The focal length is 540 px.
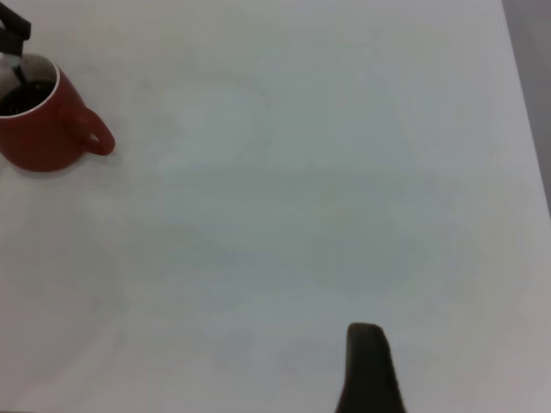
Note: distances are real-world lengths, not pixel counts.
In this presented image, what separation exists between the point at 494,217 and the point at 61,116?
42.6 cm

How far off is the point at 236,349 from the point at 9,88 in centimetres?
34.9

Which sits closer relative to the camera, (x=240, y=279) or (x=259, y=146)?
(x=240, y=279)

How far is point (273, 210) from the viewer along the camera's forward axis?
538 millimetres

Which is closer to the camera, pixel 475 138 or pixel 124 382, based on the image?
pixel 124 382

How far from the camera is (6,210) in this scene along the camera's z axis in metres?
0.53

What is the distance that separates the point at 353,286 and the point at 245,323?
10.4 centimetres

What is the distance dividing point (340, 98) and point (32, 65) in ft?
1.05

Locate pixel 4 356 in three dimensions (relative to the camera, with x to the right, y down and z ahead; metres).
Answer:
(-0.230, 0.127, 0.465)

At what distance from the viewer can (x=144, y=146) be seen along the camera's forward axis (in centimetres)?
57.3

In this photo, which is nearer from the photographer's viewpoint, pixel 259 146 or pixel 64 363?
pixel 64 363

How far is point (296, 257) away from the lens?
1.686 ft

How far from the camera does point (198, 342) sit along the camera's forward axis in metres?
0.47

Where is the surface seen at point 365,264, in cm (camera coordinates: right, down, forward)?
(8.5, 5.5, 51.2)

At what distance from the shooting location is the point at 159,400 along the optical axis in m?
0.45

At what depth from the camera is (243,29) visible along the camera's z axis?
2.161 feet

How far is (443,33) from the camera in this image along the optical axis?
0.66 meters

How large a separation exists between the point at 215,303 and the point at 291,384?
9.8 cm

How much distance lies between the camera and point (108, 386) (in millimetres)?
454

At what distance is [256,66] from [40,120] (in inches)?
9.66

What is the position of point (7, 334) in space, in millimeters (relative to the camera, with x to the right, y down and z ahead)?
(-232, 111, 474)
